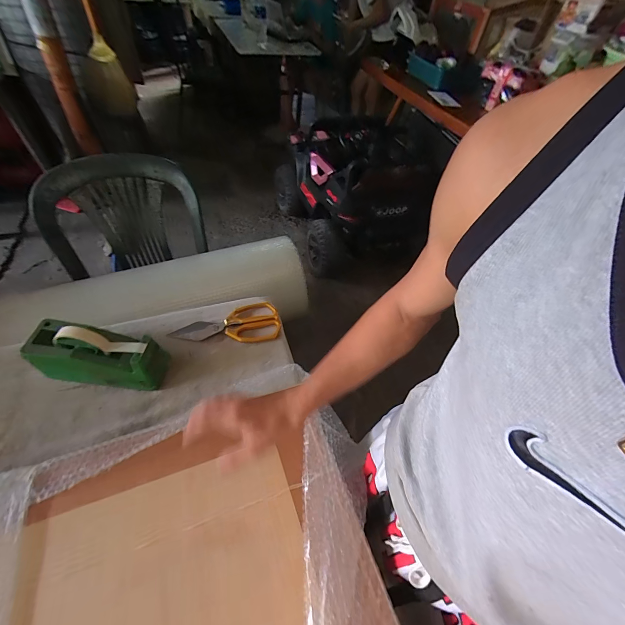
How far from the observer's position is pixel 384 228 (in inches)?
63.82

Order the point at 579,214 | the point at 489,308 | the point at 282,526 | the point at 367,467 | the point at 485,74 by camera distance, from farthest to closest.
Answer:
the point at 485,74, the point at 367,467, the point at 282,526, the point at 489,308, the point at 579,214

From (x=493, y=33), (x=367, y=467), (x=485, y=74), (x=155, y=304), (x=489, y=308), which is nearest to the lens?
(x=489, y=308)

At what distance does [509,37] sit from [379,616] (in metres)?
2.81

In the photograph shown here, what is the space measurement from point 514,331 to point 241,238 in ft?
6.84

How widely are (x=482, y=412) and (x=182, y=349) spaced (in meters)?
0.56

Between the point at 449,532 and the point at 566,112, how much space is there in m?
0.33

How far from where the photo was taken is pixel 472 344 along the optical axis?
207 millimetres

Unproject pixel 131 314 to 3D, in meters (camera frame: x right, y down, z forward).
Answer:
(-0.520, 0.005, 0.867)

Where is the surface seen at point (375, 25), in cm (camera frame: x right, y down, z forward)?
(42.2, -195.1, 217.6)

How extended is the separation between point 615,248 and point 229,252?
3.183 ft

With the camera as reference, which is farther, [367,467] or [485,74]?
[485,74]

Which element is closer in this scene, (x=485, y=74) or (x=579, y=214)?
(x=579, y=214)

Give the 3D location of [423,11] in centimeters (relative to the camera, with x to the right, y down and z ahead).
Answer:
(67.2, -183.5, 196.5)

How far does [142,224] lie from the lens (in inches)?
40.42

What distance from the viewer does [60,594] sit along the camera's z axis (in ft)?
1.17

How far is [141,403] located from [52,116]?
88.10 inches

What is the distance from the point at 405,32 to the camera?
6.674ft

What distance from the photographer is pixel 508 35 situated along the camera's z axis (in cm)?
195.0

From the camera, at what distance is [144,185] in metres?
0.97

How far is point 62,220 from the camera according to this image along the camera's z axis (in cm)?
177.4

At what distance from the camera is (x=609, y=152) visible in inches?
5.44

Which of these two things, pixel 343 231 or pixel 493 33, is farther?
pixel 493 33
